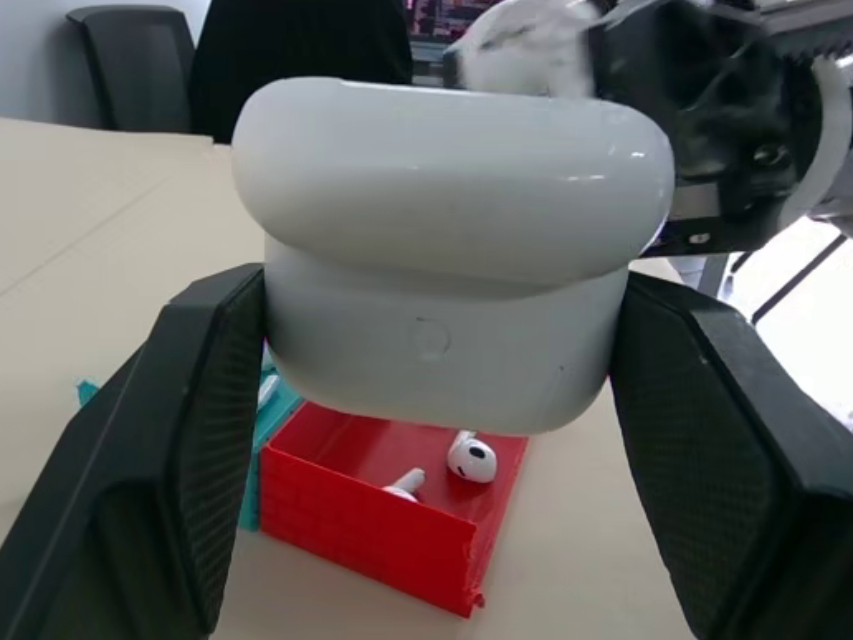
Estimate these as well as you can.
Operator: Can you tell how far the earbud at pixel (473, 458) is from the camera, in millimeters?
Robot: 273 mm.
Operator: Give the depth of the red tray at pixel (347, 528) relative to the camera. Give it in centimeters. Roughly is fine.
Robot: 22 cm.
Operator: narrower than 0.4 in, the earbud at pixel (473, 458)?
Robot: No.
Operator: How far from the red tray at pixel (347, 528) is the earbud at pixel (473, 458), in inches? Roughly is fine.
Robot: 3 in.
